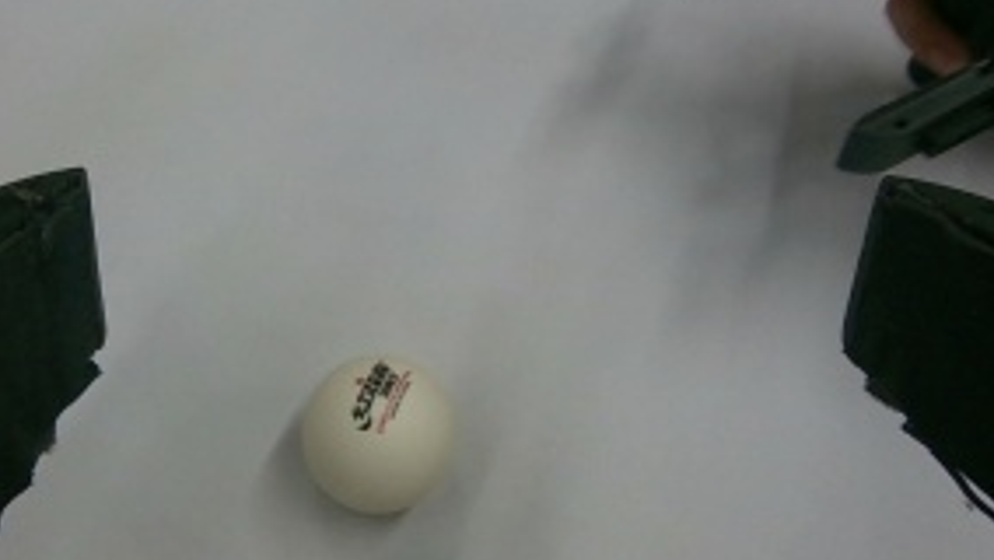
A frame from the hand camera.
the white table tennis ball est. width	4 cm
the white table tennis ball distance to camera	19 cm
